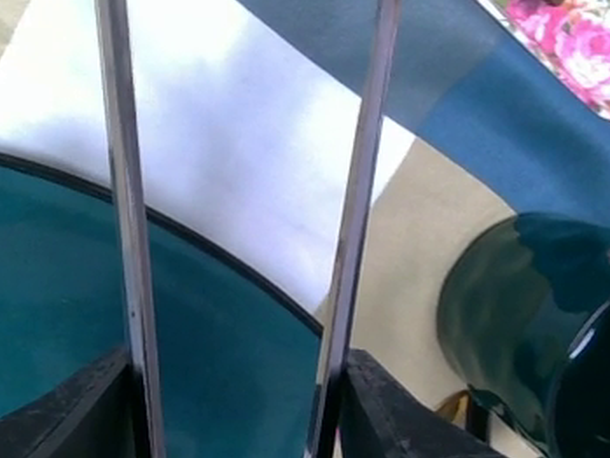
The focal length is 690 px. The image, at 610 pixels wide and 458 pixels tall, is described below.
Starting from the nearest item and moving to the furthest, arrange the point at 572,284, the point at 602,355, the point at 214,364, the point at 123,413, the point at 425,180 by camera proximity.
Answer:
the point at 123,413, the point at 572,284, the point at 214,364, the point at 425,180, the point at 602,355

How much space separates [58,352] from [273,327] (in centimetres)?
7.8

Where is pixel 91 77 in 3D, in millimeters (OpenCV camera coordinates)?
(-71, -50, 228)

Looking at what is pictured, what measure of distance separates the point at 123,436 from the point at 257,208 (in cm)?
13.8

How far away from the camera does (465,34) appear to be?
257 millimetres

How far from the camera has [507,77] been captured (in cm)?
26.6

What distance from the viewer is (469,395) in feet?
0.994

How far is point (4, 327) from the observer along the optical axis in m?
0.229

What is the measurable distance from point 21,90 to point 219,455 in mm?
152

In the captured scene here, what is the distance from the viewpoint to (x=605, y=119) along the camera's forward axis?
0.932ft

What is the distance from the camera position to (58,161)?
9.08 inches

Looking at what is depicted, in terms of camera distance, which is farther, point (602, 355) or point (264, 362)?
point (602, 355)

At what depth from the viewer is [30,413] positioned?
9.9 centimetres

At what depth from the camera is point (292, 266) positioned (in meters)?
0.264

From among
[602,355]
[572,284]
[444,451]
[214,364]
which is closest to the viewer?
[444,451]

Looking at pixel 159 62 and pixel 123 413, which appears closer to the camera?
pixel 123 413

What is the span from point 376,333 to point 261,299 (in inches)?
2.36

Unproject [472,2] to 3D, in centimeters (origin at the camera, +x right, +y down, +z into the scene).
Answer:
(5.9, -8.0, 25.3)

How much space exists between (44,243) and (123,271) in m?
0.028

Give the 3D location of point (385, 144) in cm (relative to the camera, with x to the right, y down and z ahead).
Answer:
(3.0, -3.2, 26.7)

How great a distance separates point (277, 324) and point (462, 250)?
8.7 cm

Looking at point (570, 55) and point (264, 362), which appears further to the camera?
point (570, 55)

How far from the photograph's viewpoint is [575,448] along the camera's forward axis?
0.256 metres
